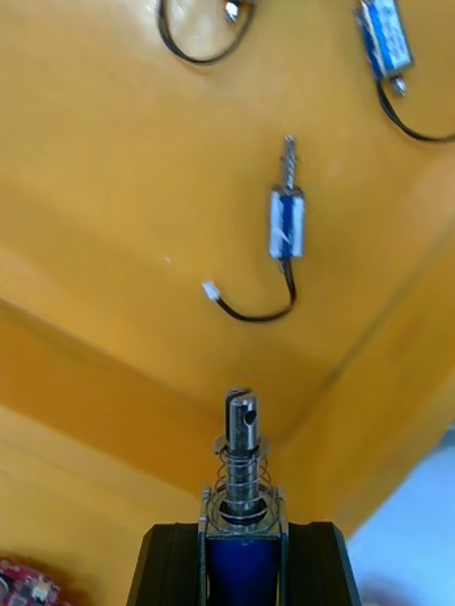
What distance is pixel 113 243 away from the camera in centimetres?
24.6

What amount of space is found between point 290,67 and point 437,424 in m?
0.163

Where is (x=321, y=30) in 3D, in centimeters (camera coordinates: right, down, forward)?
(4.0, -11.5, 21.4)

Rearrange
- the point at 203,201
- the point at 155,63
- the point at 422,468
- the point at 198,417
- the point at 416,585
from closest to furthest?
the point at 155,63 < the point at 203,201 < the point at 198,417 < the point at 422,468 < the point at 416,585

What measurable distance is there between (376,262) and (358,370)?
0.055 m

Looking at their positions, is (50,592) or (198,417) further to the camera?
(50,592)

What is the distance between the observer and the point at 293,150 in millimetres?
224

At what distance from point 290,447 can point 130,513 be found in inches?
3.73

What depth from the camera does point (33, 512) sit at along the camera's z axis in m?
0.301

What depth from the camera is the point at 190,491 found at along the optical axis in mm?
222

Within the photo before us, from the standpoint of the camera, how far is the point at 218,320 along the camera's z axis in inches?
10.30

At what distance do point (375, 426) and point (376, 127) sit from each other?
0.134 meters

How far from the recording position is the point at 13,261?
248 mm

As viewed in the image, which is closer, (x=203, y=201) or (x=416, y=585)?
(x=203, y=201)

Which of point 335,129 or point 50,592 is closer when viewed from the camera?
point 335,129

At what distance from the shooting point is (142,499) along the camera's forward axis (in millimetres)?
220

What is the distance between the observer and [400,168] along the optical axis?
0.235m

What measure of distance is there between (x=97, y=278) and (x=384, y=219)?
0.463ft

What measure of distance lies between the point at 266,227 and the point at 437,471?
0.581ft

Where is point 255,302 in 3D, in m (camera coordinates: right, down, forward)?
(0.014, 0.000, 0.258)

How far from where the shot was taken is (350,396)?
255 mm

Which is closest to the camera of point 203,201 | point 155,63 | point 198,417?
point 155,63

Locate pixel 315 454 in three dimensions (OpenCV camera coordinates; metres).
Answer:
(0.044, 0.075, 0.256)
